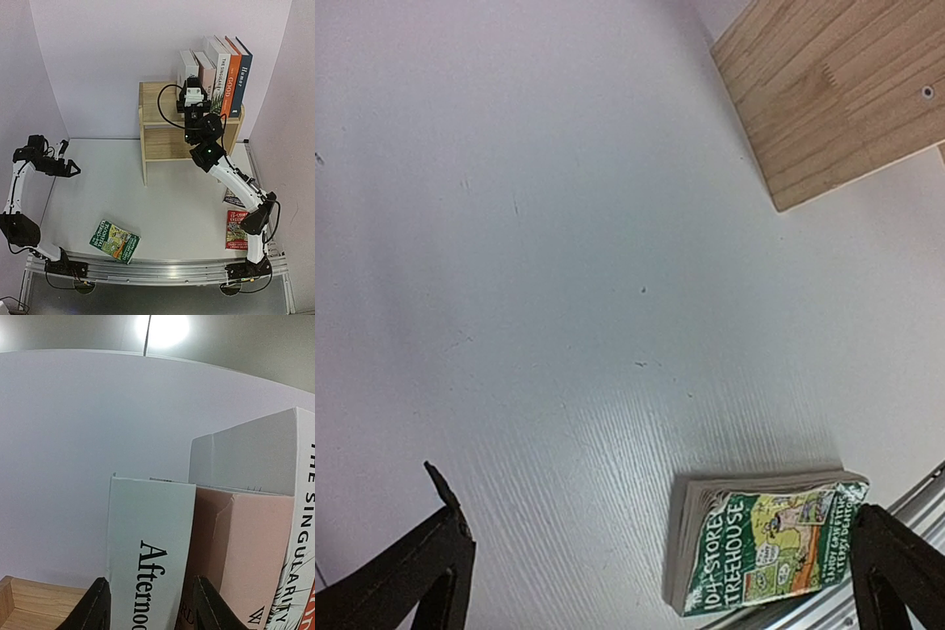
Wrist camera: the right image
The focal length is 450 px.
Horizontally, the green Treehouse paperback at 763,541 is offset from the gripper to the right.
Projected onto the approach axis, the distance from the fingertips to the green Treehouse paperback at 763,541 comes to 177mm.
